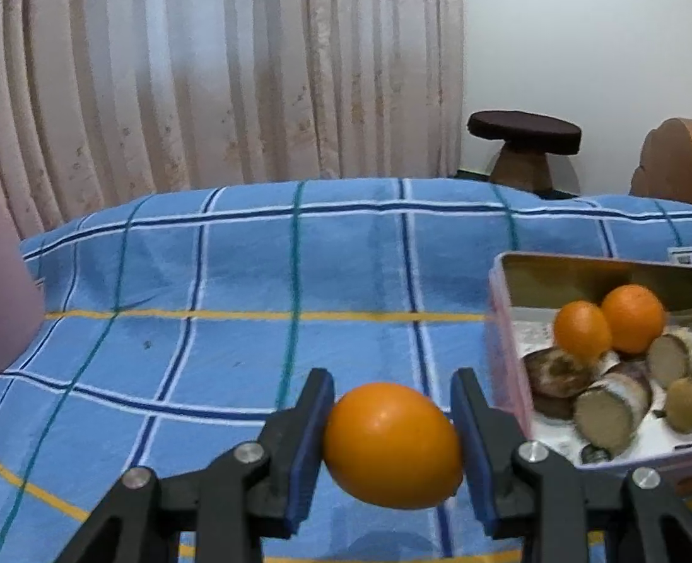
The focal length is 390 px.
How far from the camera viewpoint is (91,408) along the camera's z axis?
197 mm

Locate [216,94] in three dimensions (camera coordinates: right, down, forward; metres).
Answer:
(-0.392, -0.539, 0.989)

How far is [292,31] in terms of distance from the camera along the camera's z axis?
1.05 meters

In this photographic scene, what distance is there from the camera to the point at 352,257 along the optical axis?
263mm

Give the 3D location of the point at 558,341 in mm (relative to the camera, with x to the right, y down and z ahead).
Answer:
(121, 35, 195)

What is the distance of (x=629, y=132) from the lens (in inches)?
66.77

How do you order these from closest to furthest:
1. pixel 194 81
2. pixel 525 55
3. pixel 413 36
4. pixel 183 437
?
pixel 183 437 < pixel 194 81 < pixel 413 36 < pixel 525 55

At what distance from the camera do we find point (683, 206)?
0.795 feet

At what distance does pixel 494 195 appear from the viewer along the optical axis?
0.27 m

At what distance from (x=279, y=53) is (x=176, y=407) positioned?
119.3cm

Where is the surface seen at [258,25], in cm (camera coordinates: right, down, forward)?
(-29.9, -79.7, 99.9)

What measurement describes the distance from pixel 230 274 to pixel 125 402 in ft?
0.39

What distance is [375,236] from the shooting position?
0.867 feet

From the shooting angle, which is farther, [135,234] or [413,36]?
[413,36]

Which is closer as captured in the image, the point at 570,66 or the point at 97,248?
the point at 97,248

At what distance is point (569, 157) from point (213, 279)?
2384mm

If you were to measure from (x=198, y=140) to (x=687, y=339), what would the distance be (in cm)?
118.2

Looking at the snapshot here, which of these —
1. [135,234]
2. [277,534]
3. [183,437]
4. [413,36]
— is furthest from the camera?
[413,36]

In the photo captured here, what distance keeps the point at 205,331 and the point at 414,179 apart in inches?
7.43

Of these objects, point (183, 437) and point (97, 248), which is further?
point (97, 248)

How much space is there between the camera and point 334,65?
1282 millimetres

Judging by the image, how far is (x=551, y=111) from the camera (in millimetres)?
1930
